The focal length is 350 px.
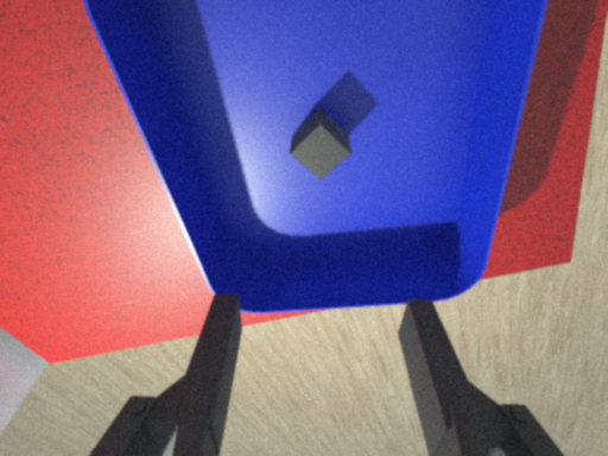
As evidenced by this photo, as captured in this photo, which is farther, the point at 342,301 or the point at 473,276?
the point at 342,301

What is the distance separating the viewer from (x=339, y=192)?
12.37 inches

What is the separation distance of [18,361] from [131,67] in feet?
1.64

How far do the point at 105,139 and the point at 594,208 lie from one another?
4.583 ft

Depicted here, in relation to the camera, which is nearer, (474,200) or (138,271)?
(474,200)

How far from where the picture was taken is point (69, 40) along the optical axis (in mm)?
249

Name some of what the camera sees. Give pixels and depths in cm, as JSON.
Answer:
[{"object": "block", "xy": [320, 144], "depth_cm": 25.2}, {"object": "bin", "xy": [393, 106], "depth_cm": 26.6}]

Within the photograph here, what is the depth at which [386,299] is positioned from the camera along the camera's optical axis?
1.014 feet

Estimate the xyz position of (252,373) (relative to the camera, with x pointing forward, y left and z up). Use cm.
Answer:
(182.0, 26.8, -75.4)

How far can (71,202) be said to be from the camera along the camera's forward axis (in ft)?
1.10

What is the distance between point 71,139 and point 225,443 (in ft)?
8.51

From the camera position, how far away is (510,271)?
36.9 cm

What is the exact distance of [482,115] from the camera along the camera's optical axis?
25.1 cm

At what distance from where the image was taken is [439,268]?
0.32 meters

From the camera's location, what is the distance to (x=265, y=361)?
1.75 m

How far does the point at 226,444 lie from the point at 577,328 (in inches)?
85.52

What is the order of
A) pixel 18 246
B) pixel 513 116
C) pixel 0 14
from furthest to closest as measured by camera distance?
pixel 18 246 → pixel 0 14 → pixel 513 116

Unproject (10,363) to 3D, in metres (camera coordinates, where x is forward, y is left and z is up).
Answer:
(0.484, 0.405, -0.187)
